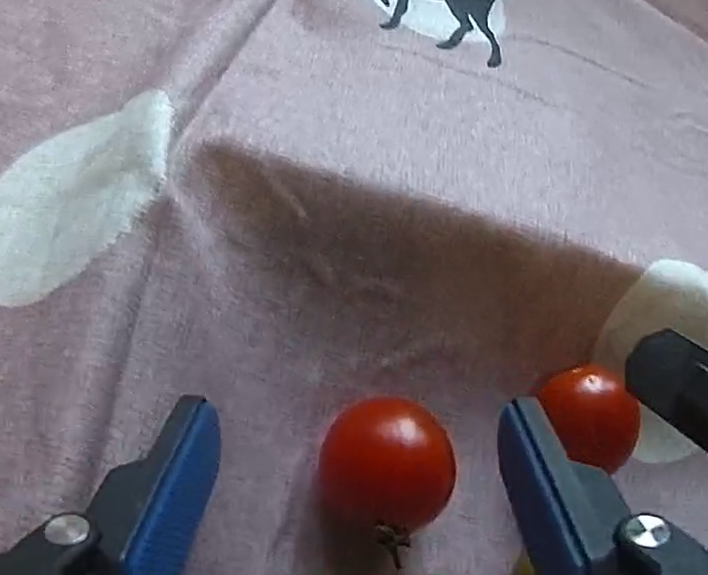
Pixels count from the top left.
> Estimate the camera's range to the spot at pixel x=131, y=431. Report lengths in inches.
Approximately 4.6 in.
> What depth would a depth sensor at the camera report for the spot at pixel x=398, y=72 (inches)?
About 8.2 in.
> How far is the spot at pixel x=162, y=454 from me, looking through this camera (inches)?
Its depth is about 3.9 in.
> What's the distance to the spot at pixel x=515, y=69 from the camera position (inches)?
Estimated at 9.1 in.
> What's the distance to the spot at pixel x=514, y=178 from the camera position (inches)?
That's 7.4 in.
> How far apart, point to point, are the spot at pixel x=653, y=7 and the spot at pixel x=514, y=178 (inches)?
7.9 in
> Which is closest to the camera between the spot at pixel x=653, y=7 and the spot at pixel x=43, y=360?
It's the spot at pixel x=43, y=360.
